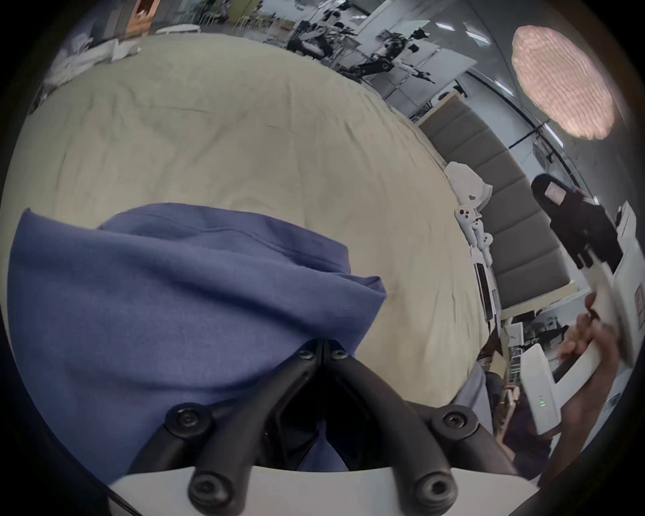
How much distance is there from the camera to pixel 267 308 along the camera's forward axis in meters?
0.103

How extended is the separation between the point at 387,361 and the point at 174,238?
187 mm

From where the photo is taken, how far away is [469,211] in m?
0.449

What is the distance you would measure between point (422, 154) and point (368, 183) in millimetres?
455

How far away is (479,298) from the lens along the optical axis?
357 millimetres

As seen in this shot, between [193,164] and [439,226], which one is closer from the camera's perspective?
[193,164]

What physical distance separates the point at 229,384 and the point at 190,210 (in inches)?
4.16

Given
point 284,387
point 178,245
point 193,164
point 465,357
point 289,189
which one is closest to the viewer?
point 284,387

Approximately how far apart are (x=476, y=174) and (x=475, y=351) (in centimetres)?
71.6

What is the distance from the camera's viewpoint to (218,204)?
111mm

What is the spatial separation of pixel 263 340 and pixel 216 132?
0.168m

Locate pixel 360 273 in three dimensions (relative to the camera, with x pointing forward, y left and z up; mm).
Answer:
(162, -33, -13)

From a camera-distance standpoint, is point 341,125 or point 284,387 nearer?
point 284,387

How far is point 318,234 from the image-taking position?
14.3 centimetres

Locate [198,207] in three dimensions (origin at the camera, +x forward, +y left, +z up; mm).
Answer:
(102, 79, 32)

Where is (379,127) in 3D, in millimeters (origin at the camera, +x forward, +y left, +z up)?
(354, -127, 297)

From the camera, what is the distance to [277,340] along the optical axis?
103 millimetres

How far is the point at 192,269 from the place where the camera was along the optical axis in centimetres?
8.4

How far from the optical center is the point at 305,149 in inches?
6.88

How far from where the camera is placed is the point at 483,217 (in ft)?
2.070

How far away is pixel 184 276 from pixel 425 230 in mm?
300

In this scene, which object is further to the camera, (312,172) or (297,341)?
(312,172)

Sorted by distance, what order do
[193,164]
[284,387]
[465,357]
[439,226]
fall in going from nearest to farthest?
[284,387] → [193,164] → [465,357] → [439,226]
